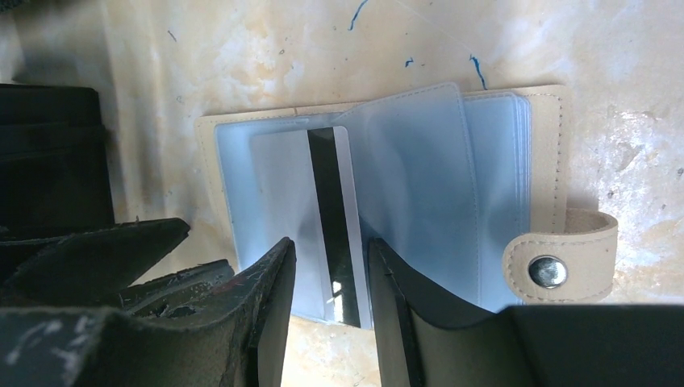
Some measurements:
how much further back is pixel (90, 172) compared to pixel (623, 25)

0.111m.

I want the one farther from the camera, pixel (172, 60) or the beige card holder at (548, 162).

Pixel (172, 60).

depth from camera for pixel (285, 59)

0.152m.

